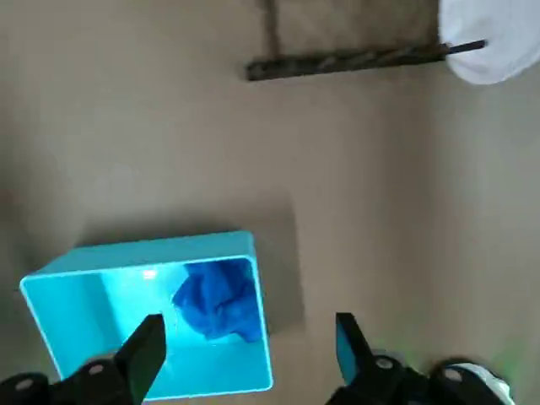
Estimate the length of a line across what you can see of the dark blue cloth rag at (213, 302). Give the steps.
Physical span: about 12.5 cm
Edge pixels: (177, 306), (256, 299)
Span in the image = sqrt((256 - 177)^2 + (306 - 299)^2) = 79 px
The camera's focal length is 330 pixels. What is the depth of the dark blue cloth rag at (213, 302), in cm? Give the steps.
Distance from the camera = focal length * physical span / span in the image = 330 * 12.5 / 79 = 52.2 cm
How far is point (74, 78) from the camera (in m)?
0.446
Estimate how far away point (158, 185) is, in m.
0.497
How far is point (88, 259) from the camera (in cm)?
45.9
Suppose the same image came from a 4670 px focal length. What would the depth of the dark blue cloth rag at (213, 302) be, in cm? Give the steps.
Distance from the camera = focal length * physical span / span in the image = 4670 * 12.5 / 79 = 738.9 cm
